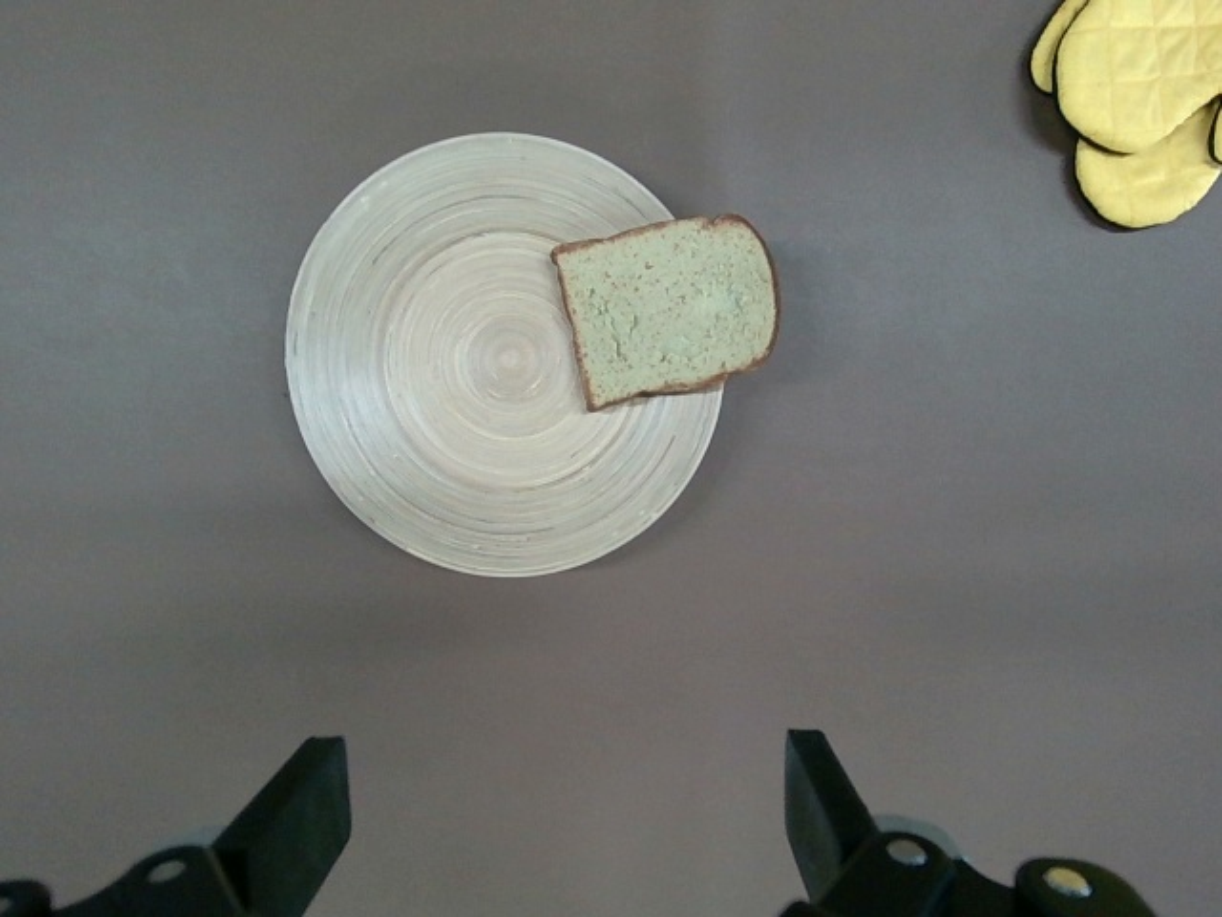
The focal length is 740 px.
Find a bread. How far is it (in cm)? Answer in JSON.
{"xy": [669, 308], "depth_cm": 48.5}
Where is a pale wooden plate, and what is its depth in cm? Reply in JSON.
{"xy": [438, 381], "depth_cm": 53.5}
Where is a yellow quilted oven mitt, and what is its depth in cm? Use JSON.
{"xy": [1135, 98], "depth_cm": 48.9}
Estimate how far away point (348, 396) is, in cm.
52.0
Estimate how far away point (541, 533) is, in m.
0.529
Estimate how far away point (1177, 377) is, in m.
0.541
